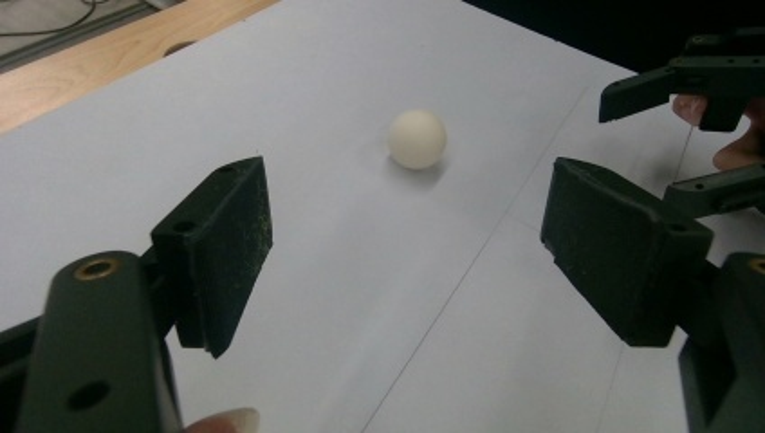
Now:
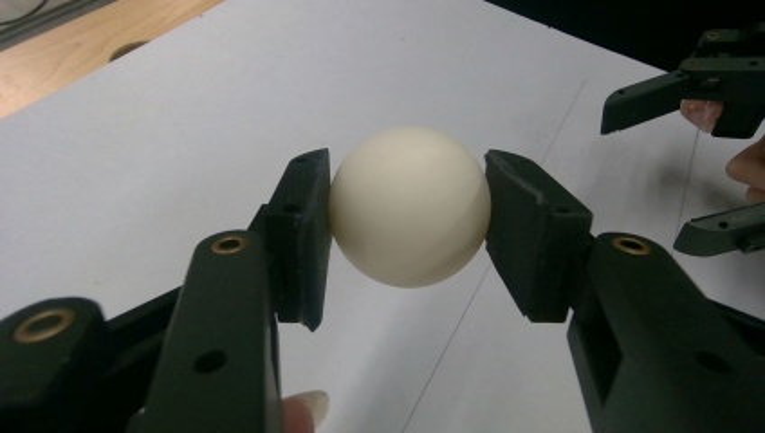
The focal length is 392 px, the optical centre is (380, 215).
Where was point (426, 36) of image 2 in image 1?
[443, 44]
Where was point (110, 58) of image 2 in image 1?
[164, 54]
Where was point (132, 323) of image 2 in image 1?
on the gripper
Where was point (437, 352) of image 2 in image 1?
[440, 304]
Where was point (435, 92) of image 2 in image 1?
[449, 92]
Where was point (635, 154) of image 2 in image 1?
[630, 152]
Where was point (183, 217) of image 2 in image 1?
hidden
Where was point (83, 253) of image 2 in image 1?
[142, 207]
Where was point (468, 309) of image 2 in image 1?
[468, 271]
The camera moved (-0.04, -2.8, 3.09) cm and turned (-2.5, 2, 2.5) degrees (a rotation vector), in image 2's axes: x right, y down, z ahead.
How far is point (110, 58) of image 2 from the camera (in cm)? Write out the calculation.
Match in image 1: (164, 54)
Lens distortion: small
Corrected for the turn = (164, 54) rotated by (2.5, -2, -2.5) degrees = (134, 40)
Disparity in x = 134 - 110 = 24 px
Pixels from centre = 134 - 380 = -246 px
Depth = (focal length * move right - pixels from centre * move ahead) / disparity = (392 * (-0.04) - (-246) * 3.09) / 24 = (-15.68 - (-760.14)) / 24 = 744.46 / 24 = 31.0 cm
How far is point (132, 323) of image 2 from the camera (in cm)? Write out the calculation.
Match in image 1: it moves with the camera, so can't triangulate
Depth ~ 7.2 cm
